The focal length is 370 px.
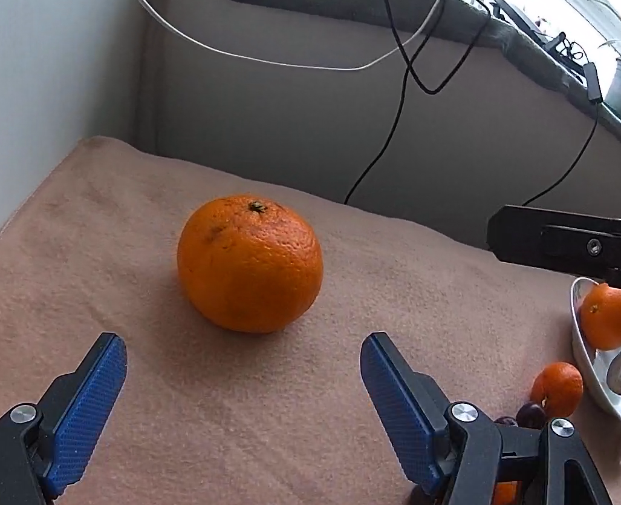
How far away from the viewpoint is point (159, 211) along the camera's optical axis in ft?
0.71

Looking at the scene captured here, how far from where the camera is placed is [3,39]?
0.339ft

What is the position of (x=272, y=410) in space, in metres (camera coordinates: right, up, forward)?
(-0.015, -0.073, 0.161)

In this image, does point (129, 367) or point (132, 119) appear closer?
point (129, 367)

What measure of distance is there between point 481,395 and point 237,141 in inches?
13.60

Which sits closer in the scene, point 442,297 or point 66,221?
point 66,221

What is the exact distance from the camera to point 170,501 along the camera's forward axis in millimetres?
115

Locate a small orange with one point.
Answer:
(557, 387)

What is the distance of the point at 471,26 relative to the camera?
308mm

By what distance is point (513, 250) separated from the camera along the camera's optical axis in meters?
0.12

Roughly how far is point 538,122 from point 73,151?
0.50 m

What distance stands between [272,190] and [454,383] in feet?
0.61

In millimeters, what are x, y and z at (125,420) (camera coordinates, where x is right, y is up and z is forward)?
(-74, -72, 129)

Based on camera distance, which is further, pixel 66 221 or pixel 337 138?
pixel 337 138

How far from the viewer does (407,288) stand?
251 mm

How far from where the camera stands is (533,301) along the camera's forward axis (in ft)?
1.00

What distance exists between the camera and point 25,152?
160mm

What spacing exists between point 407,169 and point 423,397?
0.38 meters
